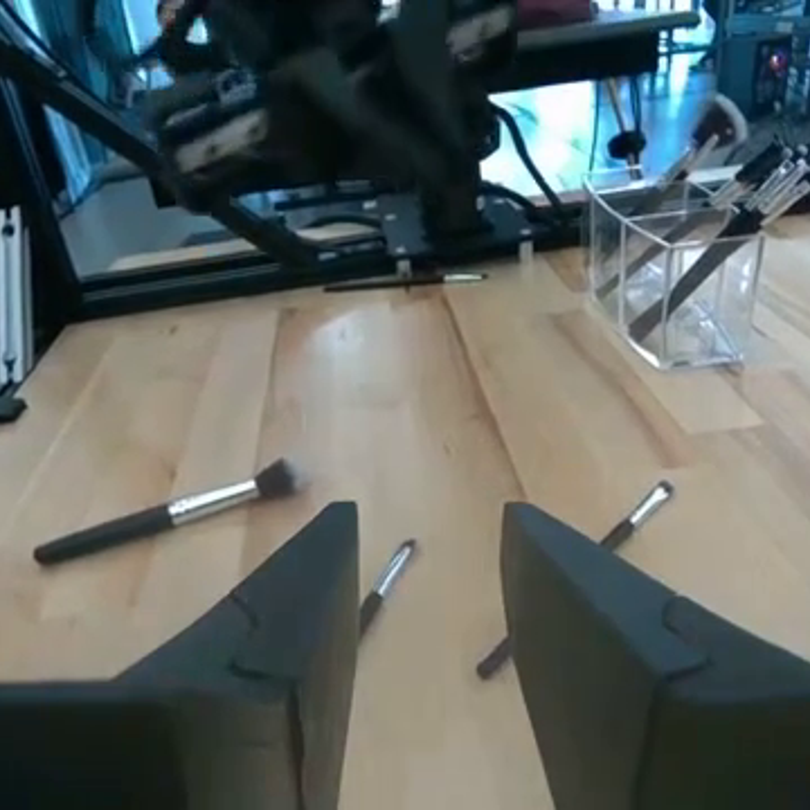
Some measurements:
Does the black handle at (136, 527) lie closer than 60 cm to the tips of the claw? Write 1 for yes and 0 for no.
1
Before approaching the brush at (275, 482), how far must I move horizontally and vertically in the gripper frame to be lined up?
Left: 5.9 cm / down: 11.4 cm.
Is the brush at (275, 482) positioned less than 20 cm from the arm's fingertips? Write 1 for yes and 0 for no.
0
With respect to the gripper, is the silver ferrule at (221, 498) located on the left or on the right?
Left.
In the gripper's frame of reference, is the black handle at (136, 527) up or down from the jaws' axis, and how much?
Down: 12.8 cm.
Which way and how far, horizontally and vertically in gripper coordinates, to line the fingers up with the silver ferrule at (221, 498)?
Left: 8.6 cm / down: 12.0 cm.
